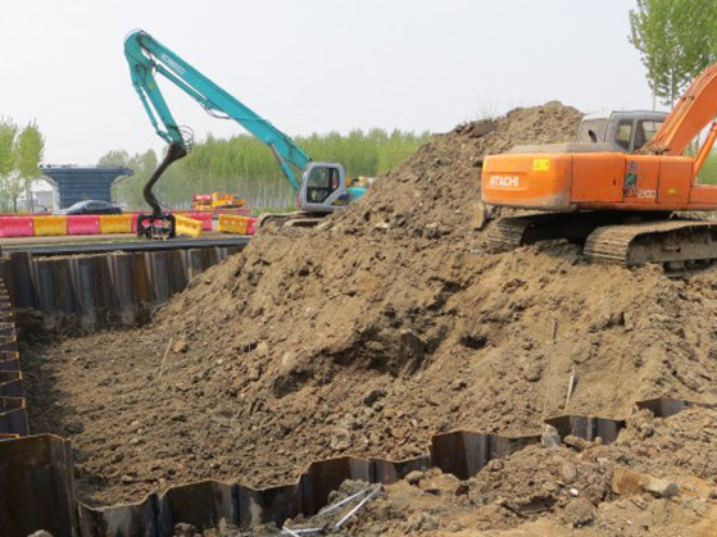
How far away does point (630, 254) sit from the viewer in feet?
25.7

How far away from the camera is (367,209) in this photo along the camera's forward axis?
12.2 metres

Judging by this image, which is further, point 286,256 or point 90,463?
point 286,256

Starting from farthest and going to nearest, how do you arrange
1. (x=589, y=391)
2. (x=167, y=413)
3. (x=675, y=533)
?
1. (x=167, y=413)
2. (x=589, y=391)
3. (x=675, y=533)

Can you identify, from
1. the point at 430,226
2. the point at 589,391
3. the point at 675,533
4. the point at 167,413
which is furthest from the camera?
the point at 430,226

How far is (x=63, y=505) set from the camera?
14.7 feet

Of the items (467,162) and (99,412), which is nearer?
(99,412)

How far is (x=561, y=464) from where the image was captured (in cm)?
476

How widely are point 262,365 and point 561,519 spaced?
5229 millimetres

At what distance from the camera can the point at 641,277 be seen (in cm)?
743

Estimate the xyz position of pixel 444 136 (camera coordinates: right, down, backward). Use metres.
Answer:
(1.52, -2.34, -13.21)

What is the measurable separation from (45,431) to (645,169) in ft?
22.4

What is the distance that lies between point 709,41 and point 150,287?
16514mm

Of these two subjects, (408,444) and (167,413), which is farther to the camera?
(167,413)

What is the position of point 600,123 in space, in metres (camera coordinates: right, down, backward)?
(3.00, -1.80, -9.27)

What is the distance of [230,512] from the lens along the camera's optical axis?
176 inches

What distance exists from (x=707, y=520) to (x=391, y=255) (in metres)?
5.90

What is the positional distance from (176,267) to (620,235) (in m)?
8.61

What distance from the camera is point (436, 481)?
4.91 meters

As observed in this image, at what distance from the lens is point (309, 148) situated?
189 feet

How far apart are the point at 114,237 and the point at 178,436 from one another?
19888 mm

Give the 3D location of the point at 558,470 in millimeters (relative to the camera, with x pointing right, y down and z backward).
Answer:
(1245, 1260, -4671)

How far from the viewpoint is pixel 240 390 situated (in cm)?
863
